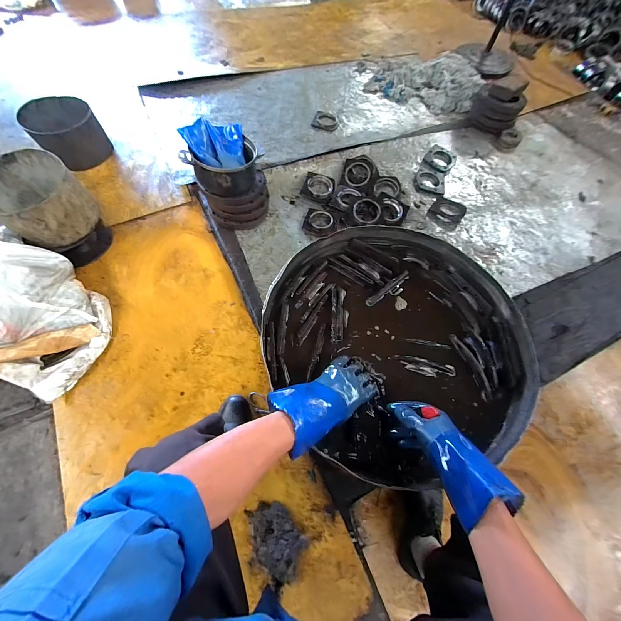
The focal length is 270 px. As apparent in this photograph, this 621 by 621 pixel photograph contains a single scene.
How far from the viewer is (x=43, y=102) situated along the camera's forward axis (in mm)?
1170

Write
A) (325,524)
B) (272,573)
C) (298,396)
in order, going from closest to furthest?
(298,396) < (272,573) < (325,524)

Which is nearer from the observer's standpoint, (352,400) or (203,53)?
(352,400)

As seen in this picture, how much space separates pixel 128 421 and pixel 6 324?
442 mm

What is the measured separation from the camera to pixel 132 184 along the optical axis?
1.26 metres

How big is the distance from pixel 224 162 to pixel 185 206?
366 millimetres

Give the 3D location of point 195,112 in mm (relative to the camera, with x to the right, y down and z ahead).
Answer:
(-656, -1131, 1523)

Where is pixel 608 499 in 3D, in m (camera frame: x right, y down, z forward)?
(0.906, 0.576, 0.812)

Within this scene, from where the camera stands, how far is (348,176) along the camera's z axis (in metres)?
1.33

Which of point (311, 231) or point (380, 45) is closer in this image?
point (311, 231)

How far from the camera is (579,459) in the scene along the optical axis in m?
0.87

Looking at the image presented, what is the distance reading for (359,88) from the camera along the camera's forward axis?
65.35 inches

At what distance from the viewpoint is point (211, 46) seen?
180.0 centimetres

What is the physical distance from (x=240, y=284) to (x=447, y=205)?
1.06 meters

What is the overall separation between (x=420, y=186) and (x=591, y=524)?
1.41m

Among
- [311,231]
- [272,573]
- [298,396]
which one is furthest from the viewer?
[311,231]

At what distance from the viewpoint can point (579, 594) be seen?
0.71 metres

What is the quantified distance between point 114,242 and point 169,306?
402 millimetres

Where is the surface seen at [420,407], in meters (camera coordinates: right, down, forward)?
(0.202, 0.178, 0.489)

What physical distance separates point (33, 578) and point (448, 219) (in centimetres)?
151.3

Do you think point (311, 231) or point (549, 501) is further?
point (311, 231)

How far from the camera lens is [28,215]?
2.790 feet

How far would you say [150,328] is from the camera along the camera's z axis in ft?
3.20
